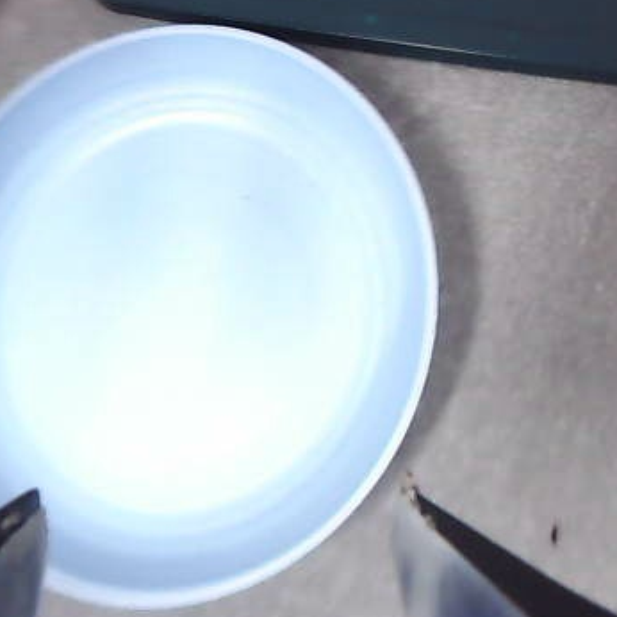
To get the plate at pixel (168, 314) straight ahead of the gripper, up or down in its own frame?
down

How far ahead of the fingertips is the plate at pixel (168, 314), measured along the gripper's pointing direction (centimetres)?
17.1

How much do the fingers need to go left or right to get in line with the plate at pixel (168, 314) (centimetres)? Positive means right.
-1.9

